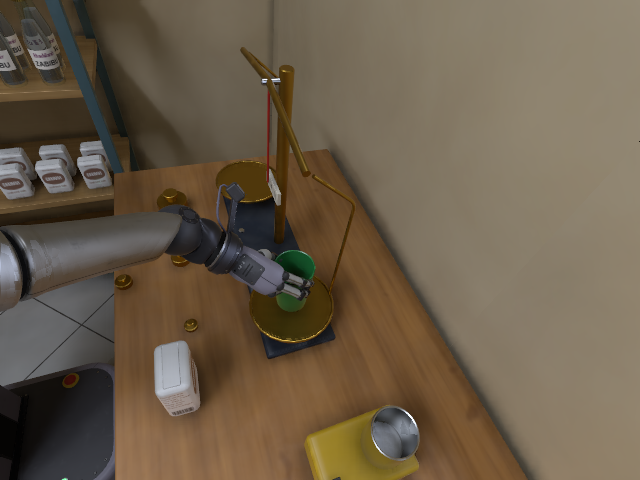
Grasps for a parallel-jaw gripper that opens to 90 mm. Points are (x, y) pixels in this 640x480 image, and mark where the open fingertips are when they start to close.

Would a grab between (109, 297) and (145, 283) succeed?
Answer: No

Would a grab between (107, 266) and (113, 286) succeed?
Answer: No

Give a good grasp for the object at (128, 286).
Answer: [[106, 291], [141, 276]]

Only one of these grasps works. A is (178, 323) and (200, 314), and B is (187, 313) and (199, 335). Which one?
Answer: B

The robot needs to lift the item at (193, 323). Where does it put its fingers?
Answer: [[180, 341], [202, 311]]

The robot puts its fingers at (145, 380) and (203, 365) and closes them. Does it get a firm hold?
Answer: Yes

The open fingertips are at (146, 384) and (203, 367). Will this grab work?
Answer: Yes

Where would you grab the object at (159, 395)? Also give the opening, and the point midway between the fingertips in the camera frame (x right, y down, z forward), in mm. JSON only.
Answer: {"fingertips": [[150, 379], [199, 366]], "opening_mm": 71, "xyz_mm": [-223, 204, 544]}

